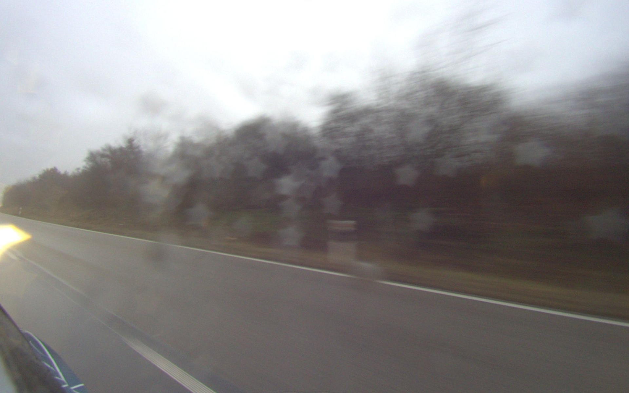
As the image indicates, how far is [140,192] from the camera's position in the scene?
2591 cm

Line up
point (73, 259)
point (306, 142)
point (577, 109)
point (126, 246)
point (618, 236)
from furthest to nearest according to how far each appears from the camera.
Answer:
1. point (306, 142)
2. point (126, 246)
3. point (73, 259)
4. point (577, 109)
5. point (618, 236)

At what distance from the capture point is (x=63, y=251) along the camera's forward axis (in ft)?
34.0

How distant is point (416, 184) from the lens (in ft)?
34.8

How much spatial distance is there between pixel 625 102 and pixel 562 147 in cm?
156

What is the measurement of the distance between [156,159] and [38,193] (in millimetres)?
49472

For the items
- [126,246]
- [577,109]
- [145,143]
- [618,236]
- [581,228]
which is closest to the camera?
[618,236]

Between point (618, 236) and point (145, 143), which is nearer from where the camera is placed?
point (618, 236)

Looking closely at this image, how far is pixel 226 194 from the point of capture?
17.8 meters

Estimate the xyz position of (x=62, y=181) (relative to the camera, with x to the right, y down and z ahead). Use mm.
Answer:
(-36709, -1974, 48569)

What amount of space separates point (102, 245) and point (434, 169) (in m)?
11.7

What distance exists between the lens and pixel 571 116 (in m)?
8.30

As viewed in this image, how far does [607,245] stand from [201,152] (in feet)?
63.5

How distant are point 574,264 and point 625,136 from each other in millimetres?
3304

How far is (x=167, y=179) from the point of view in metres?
22.9

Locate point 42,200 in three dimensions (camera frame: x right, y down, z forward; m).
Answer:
(-44.27, 0.85, 54.07)

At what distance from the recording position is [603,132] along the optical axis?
7.77m

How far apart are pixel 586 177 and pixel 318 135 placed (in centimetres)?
1083

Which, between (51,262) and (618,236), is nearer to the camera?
(618,236)

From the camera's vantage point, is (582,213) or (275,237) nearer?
(582,213)

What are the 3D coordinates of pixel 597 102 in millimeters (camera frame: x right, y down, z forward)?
(7000, -2213, 7962)

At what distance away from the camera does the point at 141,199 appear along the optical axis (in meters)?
25.4

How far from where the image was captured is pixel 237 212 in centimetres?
1621
